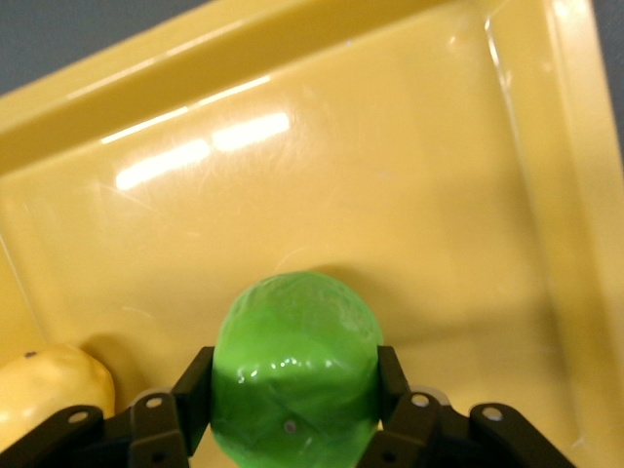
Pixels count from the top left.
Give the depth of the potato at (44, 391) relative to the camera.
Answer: about 18.0 centimetres
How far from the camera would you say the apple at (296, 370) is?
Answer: about 11.4 centimetres
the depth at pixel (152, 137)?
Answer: about 19.4 centimetres
